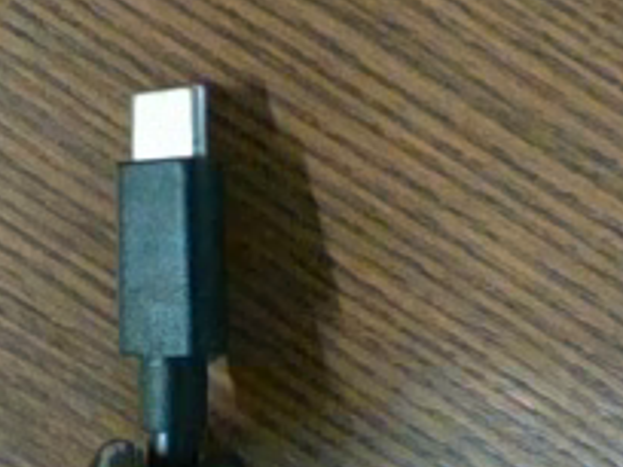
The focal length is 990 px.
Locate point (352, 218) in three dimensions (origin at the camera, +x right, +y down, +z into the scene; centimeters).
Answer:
(0.4, -0.2, 10.0)

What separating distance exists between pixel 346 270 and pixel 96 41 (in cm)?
3.4

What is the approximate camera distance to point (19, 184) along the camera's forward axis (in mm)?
98

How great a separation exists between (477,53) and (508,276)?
2.2 cm

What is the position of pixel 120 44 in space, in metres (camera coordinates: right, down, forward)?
(-0.019, -0.019, 0.096)

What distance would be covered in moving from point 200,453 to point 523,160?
4.2cm

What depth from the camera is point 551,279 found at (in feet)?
0.335

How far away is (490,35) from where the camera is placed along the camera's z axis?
0.098 meters

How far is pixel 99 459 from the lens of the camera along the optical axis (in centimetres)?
9.2

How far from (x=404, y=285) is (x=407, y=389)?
0.011m

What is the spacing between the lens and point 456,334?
0.103m

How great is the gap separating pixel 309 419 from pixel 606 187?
3.7cm

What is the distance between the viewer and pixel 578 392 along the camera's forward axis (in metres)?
0.104

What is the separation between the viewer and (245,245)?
0.100m

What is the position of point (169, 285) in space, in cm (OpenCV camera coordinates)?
(-1.3, 0.5, 9.1)

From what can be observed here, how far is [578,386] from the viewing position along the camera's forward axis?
104mm

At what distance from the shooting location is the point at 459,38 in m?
0.098

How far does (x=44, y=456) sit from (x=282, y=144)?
41 millimetres
